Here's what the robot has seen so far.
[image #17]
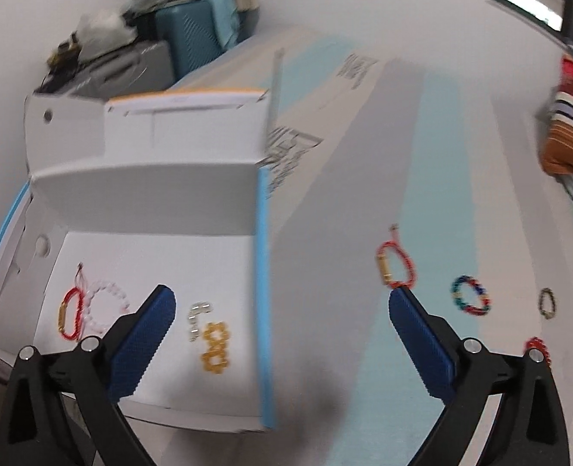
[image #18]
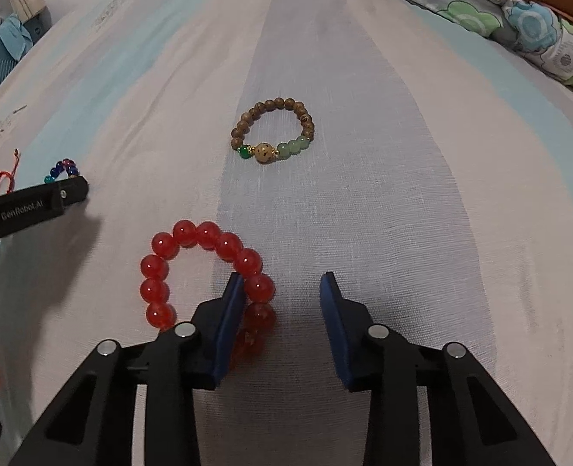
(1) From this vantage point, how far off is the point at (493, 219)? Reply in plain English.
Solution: Looks like 5.3 in.
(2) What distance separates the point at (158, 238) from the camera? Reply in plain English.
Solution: Its depth is about 5.2 in.
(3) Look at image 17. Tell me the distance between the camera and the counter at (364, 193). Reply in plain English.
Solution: Its depth is about 16.3 in.
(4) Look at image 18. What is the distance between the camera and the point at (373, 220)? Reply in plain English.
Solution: The depth is 5.5 in.
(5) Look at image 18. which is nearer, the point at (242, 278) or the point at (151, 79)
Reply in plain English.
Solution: The point at (242, 278) is nearer.
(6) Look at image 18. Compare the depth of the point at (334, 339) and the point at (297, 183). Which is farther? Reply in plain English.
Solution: Probably the point at (297, 183).
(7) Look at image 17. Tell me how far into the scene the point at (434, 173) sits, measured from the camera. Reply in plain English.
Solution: It's 18.2 in away.
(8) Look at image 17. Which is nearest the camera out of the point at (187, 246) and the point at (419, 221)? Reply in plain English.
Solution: The nearer one is the point at (187, 246).
